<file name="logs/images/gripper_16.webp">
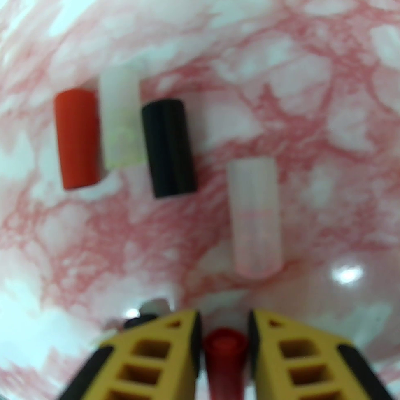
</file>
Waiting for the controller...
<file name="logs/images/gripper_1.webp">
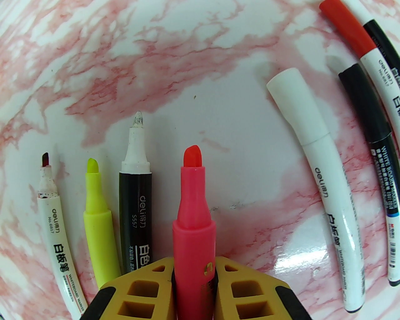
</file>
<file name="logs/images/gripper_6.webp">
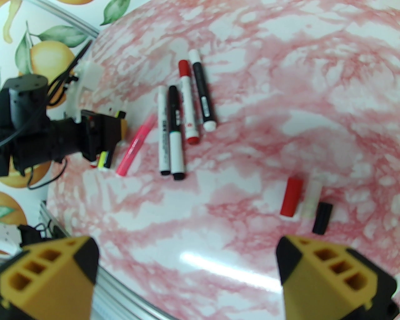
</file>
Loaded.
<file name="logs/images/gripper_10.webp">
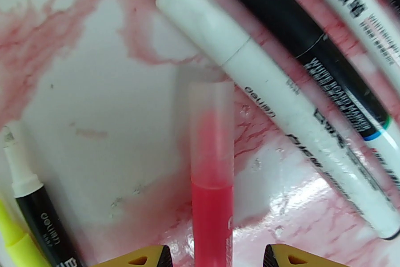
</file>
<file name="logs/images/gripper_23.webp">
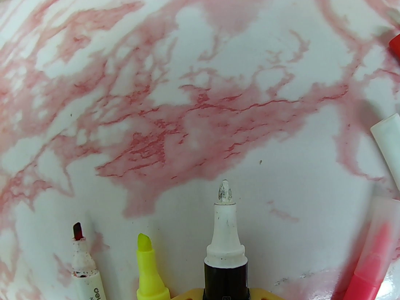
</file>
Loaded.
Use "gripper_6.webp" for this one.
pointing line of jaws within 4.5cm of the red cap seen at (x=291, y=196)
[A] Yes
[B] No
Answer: B
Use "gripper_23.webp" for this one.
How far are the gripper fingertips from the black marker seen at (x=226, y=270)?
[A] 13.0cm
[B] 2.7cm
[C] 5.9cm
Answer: B
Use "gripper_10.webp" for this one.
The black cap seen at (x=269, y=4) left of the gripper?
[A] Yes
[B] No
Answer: B
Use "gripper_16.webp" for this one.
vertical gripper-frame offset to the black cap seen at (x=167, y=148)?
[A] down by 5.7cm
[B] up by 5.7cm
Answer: B
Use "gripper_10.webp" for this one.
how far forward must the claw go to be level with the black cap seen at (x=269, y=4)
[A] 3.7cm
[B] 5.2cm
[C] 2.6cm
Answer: A
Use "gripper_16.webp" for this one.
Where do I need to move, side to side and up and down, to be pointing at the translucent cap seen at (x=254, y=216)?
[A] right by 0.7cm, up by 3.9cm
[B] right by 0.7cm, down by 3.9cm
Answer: A
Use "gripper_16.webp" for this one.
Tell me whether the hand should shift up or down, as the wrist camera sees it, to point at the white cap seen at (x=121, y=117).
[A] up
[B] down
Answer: A
